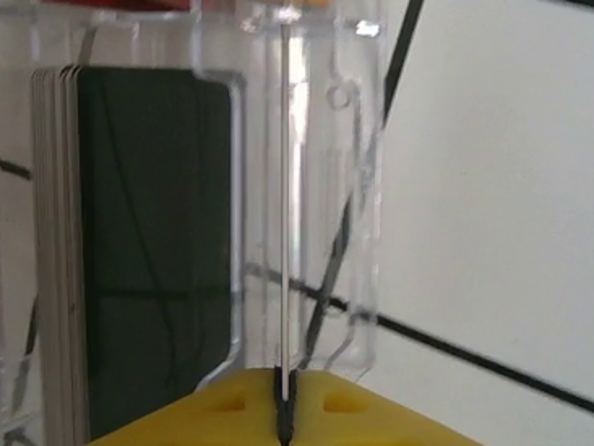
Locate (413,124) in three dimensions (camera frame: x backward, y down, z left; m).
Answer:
(-0.177, -0.028, -0.032)

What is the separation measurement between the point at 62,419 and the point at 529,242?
0.123 m

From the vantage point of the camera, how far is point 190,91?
0.147 metres

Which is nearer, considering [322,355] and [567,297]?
[567,297]

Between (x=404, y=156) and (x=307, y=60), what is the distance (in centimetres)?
3.8

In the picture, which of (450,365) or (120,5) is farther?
(450,365)

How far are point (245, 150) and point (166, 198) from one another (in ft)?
0.138

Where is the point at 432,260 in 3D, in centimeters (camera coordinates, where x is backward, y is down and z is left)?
(-18.3, 1.0, -3.8)

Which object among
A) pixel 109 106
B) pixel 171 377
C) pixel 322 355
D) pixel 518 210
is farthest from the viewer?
pixel 322 355

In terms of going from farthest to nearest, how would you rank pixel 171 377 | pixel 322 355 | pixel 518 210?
pixel 322 355 > pixel 518 210 > pixel 171 377

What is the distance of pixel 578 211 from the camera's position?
168 millimetres

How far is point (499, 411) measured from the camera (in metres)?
0.185

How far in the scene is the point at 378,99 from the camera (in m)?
0.178

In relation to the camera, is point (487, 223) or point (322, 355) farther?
point (322, 355)

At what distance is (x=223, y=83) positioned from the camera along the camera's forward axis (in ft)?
0.514

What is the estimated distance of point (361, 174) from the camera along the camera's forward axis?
0.603ft

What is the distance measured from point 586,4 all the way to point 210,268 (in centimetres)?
11.4

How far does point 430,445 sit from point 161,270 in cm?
8.9

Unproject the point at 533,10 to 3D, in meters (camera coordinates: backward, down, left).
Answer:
(-0.161, -0.054, -0.060)

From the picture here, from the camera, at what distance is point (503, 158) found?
0.561 ft

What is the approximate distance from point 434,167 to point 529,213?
2.8 centimetres

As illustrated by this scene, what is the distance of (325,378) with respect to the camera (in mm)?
91

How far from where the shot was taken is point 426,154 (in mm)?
177
